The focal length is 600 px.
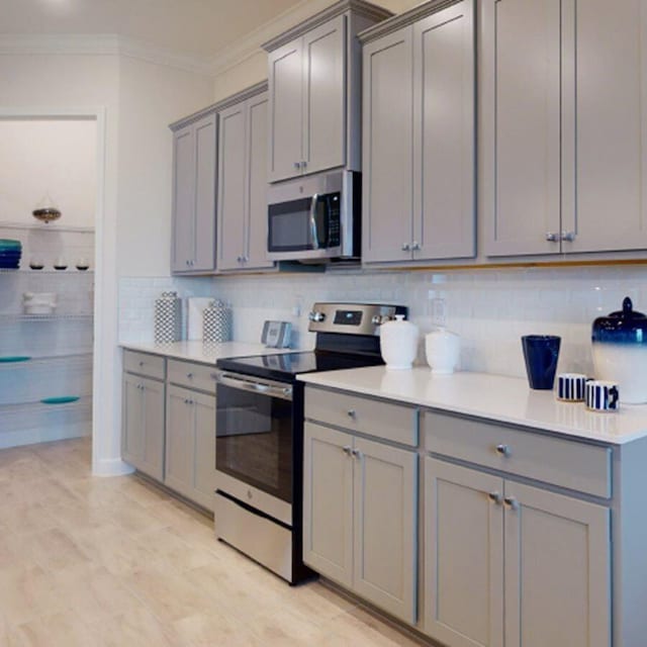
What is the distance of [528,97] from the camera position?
6.81ft

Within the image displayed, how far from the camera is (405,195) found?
2.52m

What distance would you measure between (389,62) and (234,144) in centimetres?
138

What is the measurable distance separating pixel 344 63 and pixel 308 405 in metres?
1.56

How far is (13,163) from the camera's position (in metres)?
4.94

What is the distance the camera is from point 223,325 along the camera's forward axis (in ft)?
13.7

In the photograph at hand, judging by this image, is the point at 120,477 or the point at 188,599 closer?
the point at 188,599

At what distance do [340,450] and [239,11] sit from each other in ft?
9.28

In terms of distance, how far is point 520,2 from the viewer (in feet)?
6.87

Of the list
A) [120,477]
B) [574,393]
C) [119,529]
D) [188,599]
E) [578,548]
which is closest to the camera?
[578,548]

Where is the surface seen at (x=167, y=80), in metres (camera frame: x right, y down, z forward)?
(-1.13, -1.76, 4.35)

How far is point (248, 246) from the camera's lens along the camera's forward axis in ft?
11.8

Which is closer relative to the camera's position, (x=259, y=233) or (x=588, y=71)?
(x=588, y=71)

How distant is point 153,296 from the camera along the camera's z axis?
4.29m

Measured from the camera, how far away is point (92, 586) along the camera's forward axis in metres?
2.56

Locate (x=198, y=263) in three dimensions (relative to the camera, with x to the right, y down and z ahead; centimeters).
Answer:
(-84, -40, 404)

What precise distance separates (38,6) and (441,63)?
8.63ft

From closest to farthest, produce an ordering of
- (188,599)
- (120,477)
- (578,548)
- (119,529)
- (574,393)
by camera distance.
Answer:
1. (578,548)
2. (574,393)
3. (188,599)
4. (119,529)
5. (120,477)

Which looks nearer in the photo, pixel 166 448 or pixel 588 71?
pixel 588 71

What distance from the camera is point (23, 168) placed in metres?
4.98

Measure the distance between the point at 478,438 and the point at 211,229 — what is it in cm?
258

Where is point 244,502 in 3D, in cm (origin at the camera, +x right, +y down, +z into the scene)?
(-37, 85, 283)

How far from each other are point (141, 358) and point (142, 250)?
848 mm
